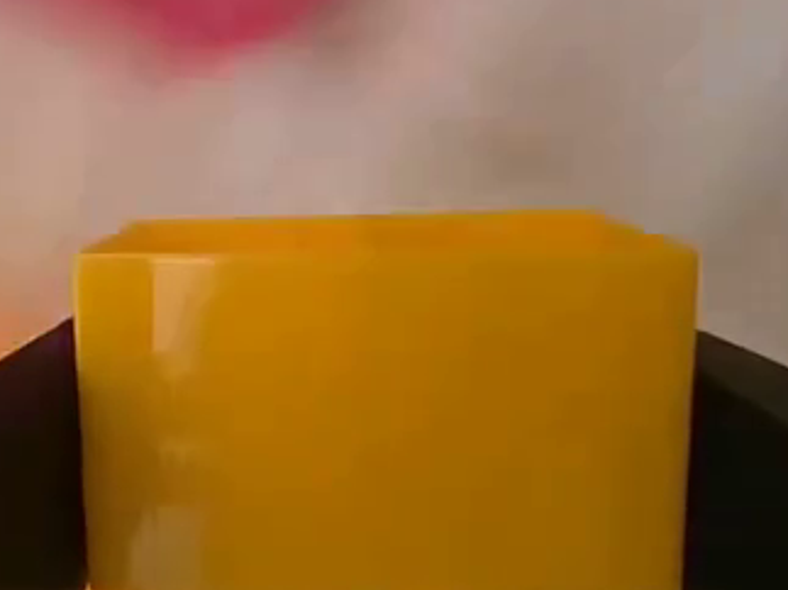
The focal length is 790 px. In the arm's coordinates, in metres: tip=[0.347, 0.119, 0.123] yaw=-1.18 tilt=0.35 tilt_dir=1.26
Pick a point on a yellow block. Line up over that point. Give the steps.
Yellow block: pixel (384, 403)
Spot straight below the gripper: (352, 349)
Gap right in the image ≈ 0.009 m
Gap up in the image ≈ 0.005 m, after correcting for the viewing angle (in raw pixels, the point is below the landing spot)
Image right, in the arm's axes = (cos(yaw), sin(yaw)) = (cos(-1.18), sin(-1.18)) = (0.381, -0.925)
Image up, in the arm's axes = (-sin(yaw), cos(yaw)) = (0.925, 0.381)
Move = gap right · image right + gap up · image up = 0.009 · (0.381, -0.925) + 0.005 · (0.925, 0.381) = (0.008, -0.006) m
New position = tip + move = (0.347, 0.119) + (0.008, -0.006) = (0.355, 0.113) m
Length of the move = √(0.008² + (-0.006)²) = 0.010 m
Lined up to begin with (within 0.02 m)? 0.010 < 0.02, so yes
